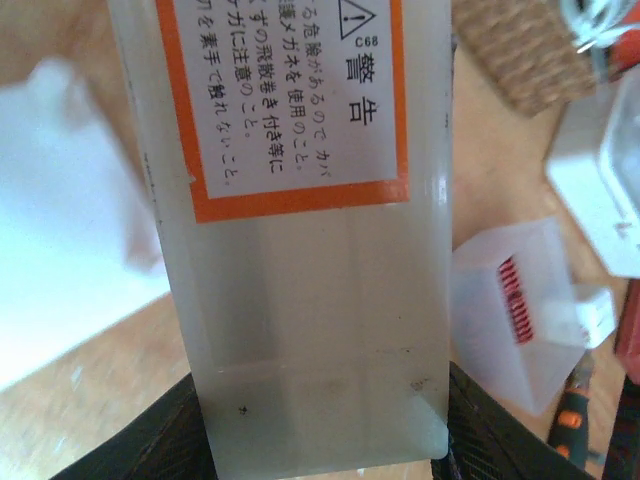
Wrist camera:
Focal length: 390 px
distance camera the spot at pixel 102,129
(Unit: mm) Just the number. 208
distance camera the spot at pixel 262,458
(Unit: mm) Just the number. 78
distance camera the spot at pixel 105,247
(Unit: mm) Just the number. 203
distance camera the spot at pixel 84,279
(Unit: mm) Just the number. 197
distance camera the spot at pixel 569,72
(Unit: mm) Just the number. 360
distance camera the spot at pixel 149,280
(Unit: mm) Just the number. 214
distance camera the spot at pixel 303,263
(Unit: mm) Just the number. 69
